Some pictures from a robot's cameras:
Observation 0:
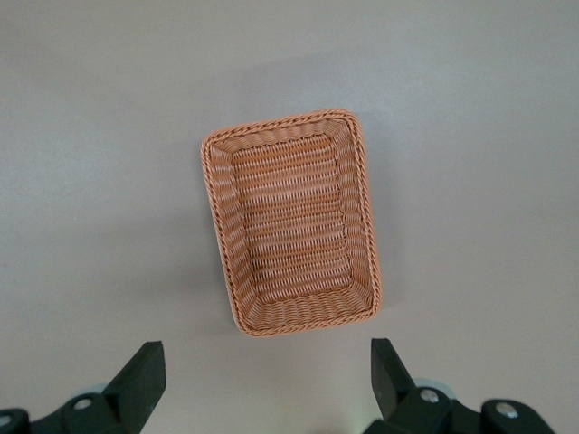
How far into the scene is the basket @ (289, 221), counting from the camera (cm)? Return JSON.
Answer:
{"answer_cm": 60.4}
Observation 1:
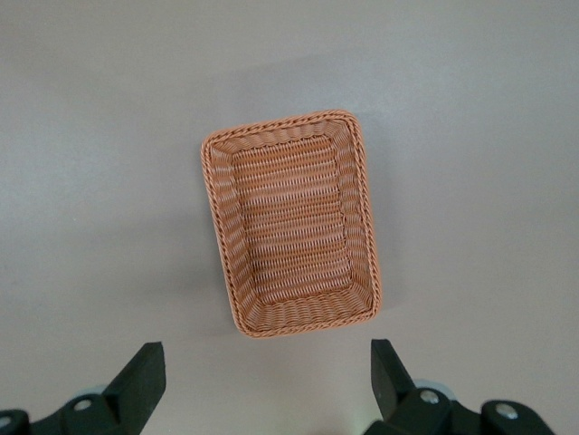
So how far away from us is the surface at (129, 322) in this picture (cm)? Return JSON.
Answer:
{"answer_cm": 64.5}
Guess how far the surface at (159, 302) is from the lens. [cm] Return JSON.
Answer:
{"answer_cm": 63.8}
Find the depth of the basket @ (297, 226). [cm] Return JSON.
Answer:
{"answer_cm": 60.6}
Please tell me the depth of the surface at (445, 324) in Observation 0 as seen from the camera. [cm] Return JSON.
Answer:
{"answer_cm": 63.4}
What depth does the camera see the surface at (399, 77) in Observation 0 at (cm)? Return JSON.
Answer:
{"answer_cm": 56.2}
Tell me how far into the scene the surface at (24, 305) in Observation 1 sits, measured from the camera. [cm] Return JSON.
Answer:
{"answer_cm": 64.3}
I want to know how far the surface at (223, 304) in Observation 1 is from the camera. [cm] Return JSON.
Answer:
{"answer_cm": 63.6}
